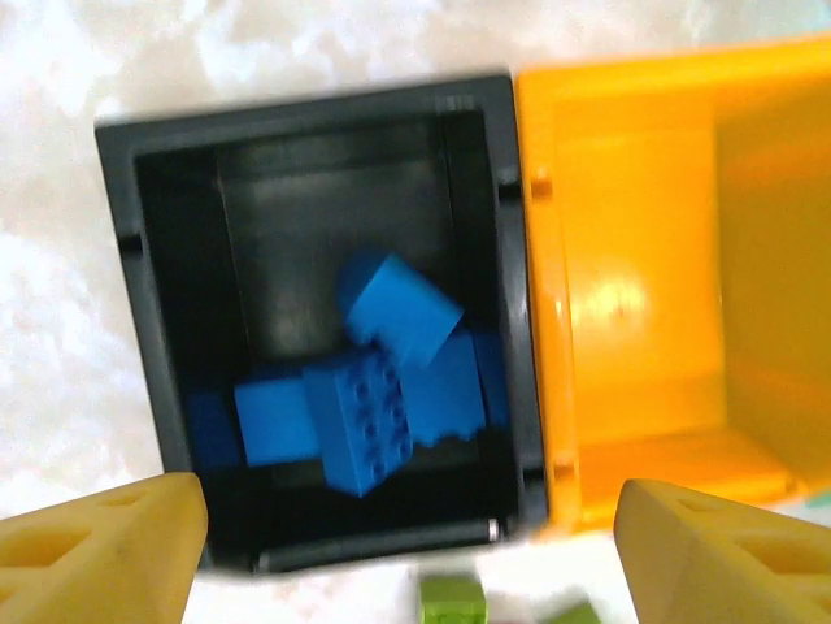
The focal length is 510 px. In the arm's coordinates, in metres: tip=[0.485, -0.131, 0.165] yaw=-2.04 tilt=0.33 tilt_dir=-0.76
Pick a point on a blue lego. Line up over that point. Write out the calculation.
Blue lego: at (353, 390)
Spot straight below the gripper: (384, 370)
Offset right in the picture ≈ -0.012 m
Offset up in the picture ≈ -0.005 m
Picture right, in the arm's axes = (cos(yaw), sin(yaw)) = (cos(-2.04), sin(-2.04)) = (-0.452, -0.892)
Picture up, in the arm's axes = (-sin(yaw), cos(yaw)) = (0.892, -0.452)
Move = offset right · picture right + offset up · picture up = -0.012 · (-0.452, -0.892) + (-0.005) · (0.892, -0.452) = (0.001, 0.013) m
New position = tip + move = (0.485, -0.131) + (0.001, 0.013) = (0.486, -0.118) m
Distance to move = √(0.001² + 0.013²) = 0.013 m
Lined up to begin with (within 0.02 m)? 0.013 < 0.02, so yes
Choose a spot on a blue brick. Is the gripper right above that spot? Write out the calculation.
Blue brick: at (443, 390)
Spot straight below the gripper: (384, 370)
Offset right in the picture ≈ 0.023 m
Offset up in the picture ≈ -0.011 m
Picture right, in the arm's axes = (cos(yaw), sin(yaw)) = (cos(-2.04), sin(-2.04)) = (-0.452, -0.892)
Picture up, in the arm's axes = (-sin(yaw), cos(yaw)) = (0.892, -0.452)
Move = offset right · picture right + offset up · picture up = 0.023 · (-0.452, -0.892) + (-0.011) · (0.892, -0.452) = (-0.020, -0.016) m
New position = tip + move = (0.485, -0.131) + (-0.020, -0.016) = (0.465, -0.147) m
Distance to move = √((-0.020)² + (-0.016)²) = 0.026 m
Lined up (within 0.02 m)? 0.026 ≥ 0.02, so no
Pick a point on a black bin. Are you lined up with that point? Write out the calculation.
Black bin: at (240, 208)
Spot straight below the gripper: (384, 370)
Offset right in the picture ≈ -0.060 m
Offset up in the picture ≈ 0.063 m
Picture right, in the arm's axes = (cos(yaw), sin(yaw)) = (cos(-2.04), sin(-2.04)) = (-0.452, -0.892)
Picture up, in the arm's axes = (-sin(yaw), cos(yaw)) = (0.892, -0.452)
Move = offset right · picture right + offset up · picture up = -0.060 · (-0.452, -0.892) + 0.063 · (0.892, -0.452) = (0.083, 0.025) m
New position = tip + move = (0.485, -0.131) + (0.083, 0.025) = (0.568, -0.106) m
Distance to move = √(0.083² + 0.025²) = 0.087 m
Lined up (within 0.02 m)? 0.087 ≥ 0.02, so no
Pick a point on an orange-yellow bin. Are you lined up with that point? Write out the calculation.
Orange-yellow bin: at (677, 174)
Spot straight below the gripper: (384, 370)
Offset right in the picture ≈ 0.133 m
Offset up in the picture ≈ 0.079 m
Picture right, in the arm's axes = (cos(yaw), sin(yaw)) = (cos(-2.04), sin(-2.04)) = (-0.452, -0.892)
Picture up, in the arm's axes = (-sin(yaw), cos(yaw)) = (0.892, -0.452)
Move = offset right · picture right + offset up · picture up = 0.133 · (-0.452, -0.892) + 0.079 · (0.892, -0.452) = (0.010, -0.154) m
New position = tip + move = (0.485, -0.131) + (0.010, -0.154) = (0.495, -0.285) m
Distance to move = √(0.010² + (-0.154)²) = 0.154 m
Lined up (within 0.02 m)? 0.154 ≥ 0.02, so no
